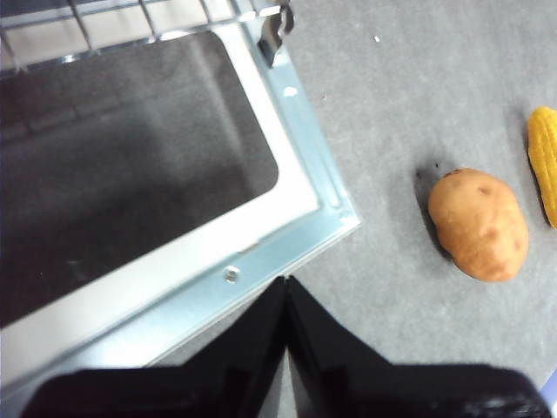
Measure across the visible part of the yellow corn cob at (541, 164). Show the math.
True span: about 10.1 cm
Endpoints: (541, 106), (541, 204)
Apparent span = 204 - 106 = 98 px
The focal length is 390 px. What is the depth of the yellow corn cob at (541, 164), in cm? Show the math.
Distance = focal length * true span / apparent span = 390 * 10.1 / 98 = 40.2 cm
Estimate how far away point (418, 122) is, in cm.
33.1
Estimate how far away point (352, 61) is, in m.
0.299
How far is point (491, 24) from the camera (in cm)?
39.5
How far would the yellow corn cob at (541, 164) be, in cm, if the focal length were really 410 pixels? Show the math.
Distance = focal length * true span / apparent span = 410 * 10.1 / 98 = 42.3 cm
